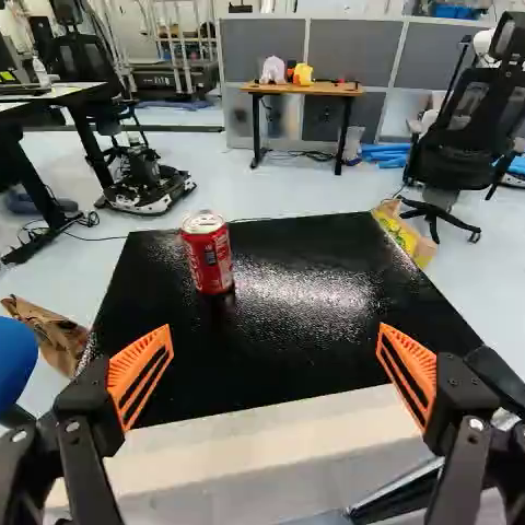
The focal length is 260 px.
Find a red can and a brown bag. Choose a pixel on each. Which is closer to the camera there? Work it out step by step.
Red can: pixel (203, 230), depth ~ 30.1 cm
Brown bag: pixel (60, 336), depth ~ 91.8 cm
Compare the depths: 30.1 < 91.8
Closer to the camera: red can
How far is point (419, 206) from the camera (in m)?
1.867
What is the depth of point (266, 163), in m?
2.799
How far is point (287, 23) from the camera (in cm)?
219.8
